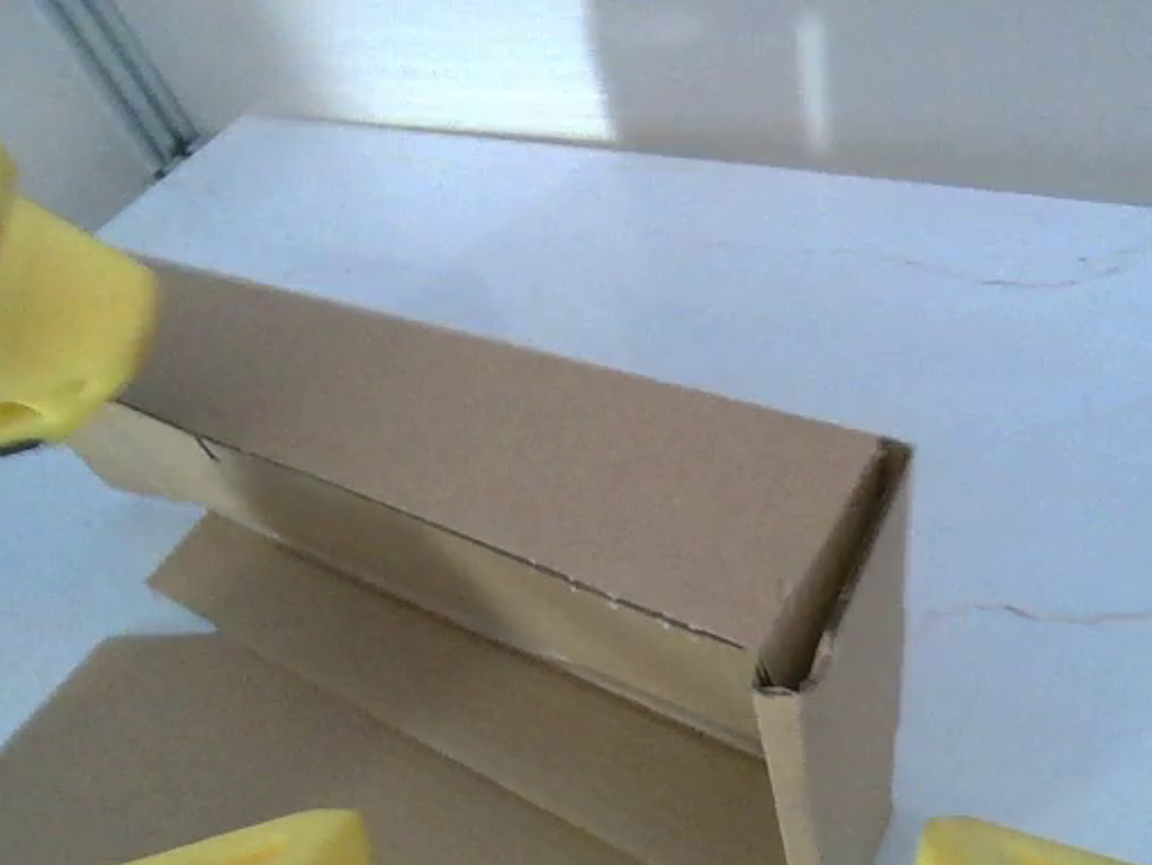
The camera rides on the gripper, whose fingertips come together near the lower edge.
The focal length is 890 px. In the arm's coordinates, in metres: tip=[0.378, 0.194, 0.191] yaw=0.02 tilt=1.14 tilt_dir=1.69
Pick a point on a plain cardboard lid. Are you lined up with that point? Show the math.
Plain cardboard lid: at (676, 502)
Where the gripper would land if lowered straight down: below the picture
Gap right in the picture ~ 0.002 m
Gap up in the picture ~ 0.064 m
Picture right, in the arm's axes = (cos(yaw), sin(yaw)) = (cos(0.02), sin(0.02)) = (1.000, 0.020)
Picture up, in the arm's axes = (-sin(yaw), cos(yaw)) = (-0.020, 1.000)
Move = gap right * picture right + gap up * picture up = 0.002 * (1.000, 0.020) + 0.064 * (-0.020, 1.000) = (0.001, 0.064) m
New position = tip + move = (0.378, 0.194) + (0.001, 0.064) = (0.379, 0.258) m
Length of the move = sqrt(0.001**2 + 0.064**2) = 0.064 m
Lined up (within 0.02 m)? 0.064 >= 0.02, so no
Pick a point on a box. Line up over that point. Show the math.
Box: at (692, 554)
Where the gripper would land if lowered straight down: below the picture
Gap right in the picture ~ 0.004 m
Gap up in the picture ~ 0.053 m
Picture right, in the arm's axes = (cos(yaw), sin(yaw)) = (cos(0.02), sin(0.02)) = (1.000, 0.020)
Picture up, in the arm's axes = (-sin(yaw), cos(yaw)) = (-0.020, 1.000)
Move = gap right * picture right + gap up * picture up = 0.004 * (1.000, 0.020) + 0.053 * (-0.020, 1.000) = (0.003, 0.053) m
New position = tip + move = (0.378, 0.194) + (0.003, 0.053) = (0.381, 0.247) m
Length of the move = sqrt(0.003**2 + 0.053**2) = 0.053 m
Lined up before the move (within 0.02 m)? 0.053 >= 0.02, so no
